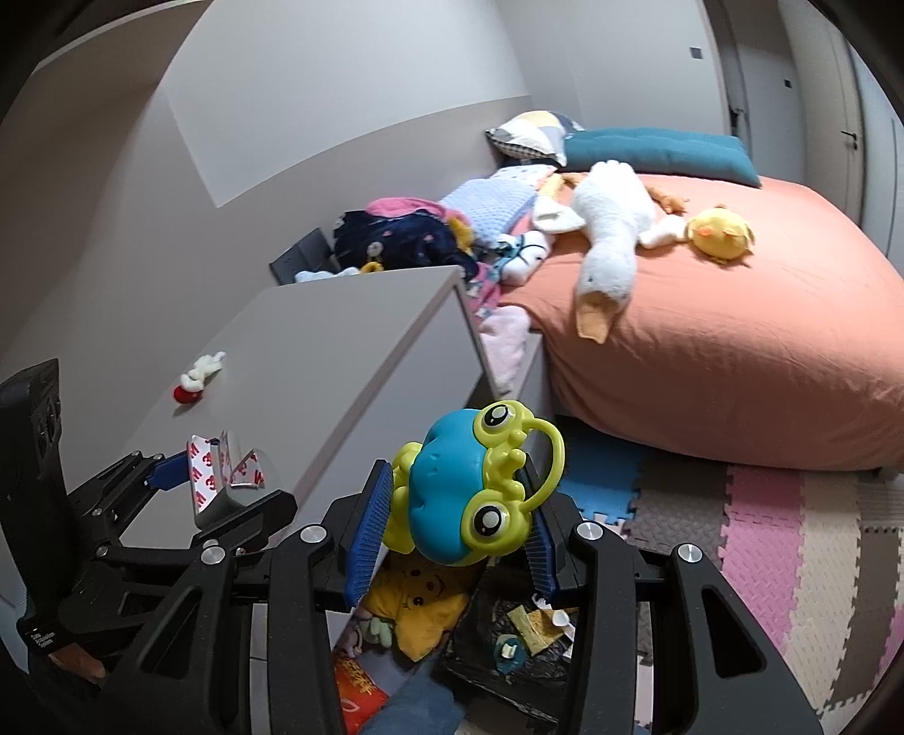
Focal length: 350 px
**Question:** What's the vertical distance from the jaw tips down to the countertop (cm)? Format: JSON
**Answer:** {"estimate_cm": 7.7}

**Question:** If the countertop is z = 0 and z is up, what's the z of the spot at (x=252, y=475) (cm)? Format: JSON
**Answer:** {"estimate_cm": 9.1}

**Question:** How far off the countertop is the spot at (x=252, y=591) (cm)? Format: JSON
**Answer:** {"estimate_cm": 13.0}

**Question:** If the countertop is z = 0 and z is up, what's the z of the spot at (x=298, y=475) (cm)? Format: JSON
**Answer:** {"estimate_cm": 0.0}

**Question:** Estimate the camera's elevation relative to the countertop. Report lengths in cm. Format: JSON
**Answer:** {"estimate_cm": 18.9}

